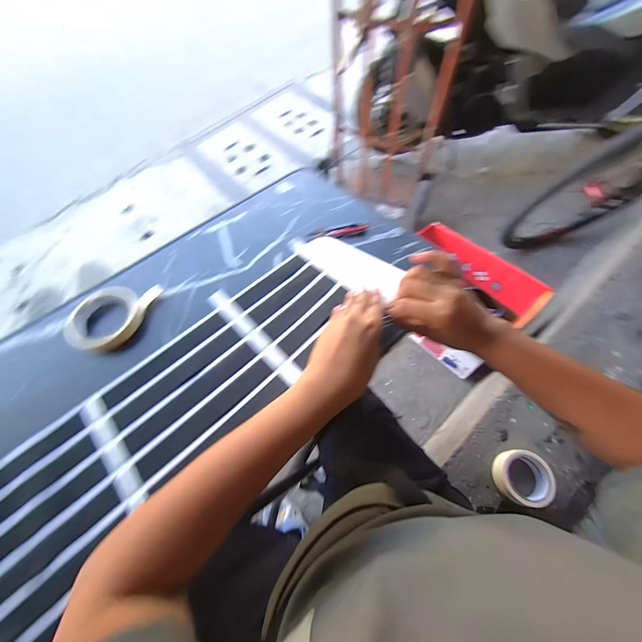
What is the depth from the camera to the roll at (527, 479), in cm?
57.4
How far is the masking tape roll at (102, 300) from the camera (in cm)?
42.3
